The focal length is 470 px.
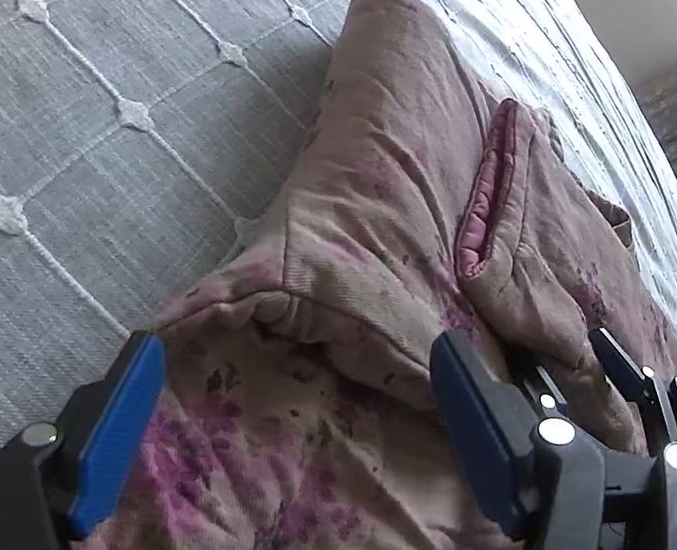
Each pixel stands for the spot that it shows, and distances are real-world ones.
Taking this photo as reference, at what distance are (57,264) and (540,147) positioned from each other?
0.26 meters

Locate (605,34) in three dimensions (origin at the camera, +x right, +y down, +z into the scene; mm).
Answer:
(1437, -1197, 1956)

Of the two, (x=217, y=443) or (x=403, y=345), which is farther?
(x=403, y=345)

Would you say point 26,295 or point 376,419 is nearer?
point 26,295

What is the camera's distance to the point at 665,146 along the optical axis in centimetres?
198.3

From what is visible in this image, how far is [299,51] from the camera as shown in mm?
255

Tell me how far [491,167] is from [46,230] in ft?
0.69

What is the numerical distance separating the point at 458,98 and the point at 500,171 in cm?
4.6

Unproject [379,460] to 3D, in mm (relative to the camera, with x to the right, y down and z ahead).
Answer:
(16, 70, 169)

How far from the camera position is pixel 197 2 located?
0.709 ft

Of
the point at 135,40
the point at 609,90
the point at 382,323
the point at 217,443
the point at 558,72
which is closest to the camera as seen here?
the point at 217,443

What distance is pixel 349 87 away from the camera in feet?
0.68

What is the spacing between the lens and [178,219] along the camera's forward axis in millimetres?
182

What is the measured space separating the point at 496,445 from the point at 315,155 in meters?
0.14

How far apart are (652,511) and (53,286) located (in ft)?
0.59

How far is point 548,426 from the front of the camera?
80 mm

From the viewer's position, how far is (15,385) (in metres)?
0.13

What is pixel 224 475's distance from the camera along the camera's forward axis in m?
0.13

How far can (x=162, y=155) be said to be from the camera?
18.4 cm

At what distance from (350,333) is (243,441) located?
0.05m

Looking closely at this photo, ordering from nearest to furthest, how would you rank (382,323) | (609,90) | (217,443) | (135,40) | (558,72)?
(217,443), (382,323), (135,40), (558,72), (609,90)

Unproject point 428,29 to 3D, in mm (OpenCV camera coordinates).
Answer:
(52, -132, 230)

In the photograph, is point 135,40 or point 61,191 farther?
point 135,40
